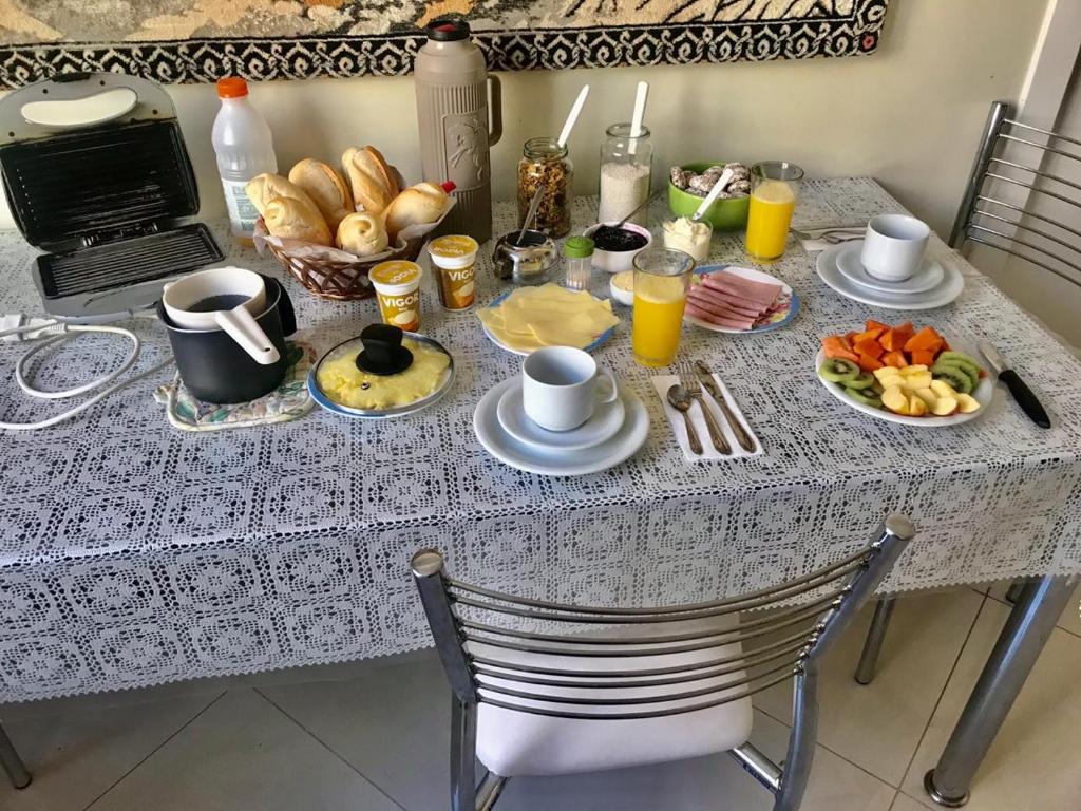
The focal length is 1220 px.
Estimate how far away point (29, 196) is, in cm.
170.1
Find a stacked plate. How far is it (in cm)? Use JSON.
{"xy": [557, 446], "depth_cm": 136.2}
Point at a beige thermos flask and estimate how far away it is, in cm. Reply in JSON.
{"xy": [457, 123], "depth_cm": 169.6}
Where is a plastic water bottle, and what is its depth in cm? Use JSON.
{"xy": [241, 153], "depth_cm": 173.6}
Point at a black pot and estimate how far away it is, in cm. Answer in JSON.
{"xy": [227, 356], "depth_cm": 141.0}
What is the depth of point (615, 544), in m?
1.362
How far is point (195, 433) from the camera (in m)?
1.411
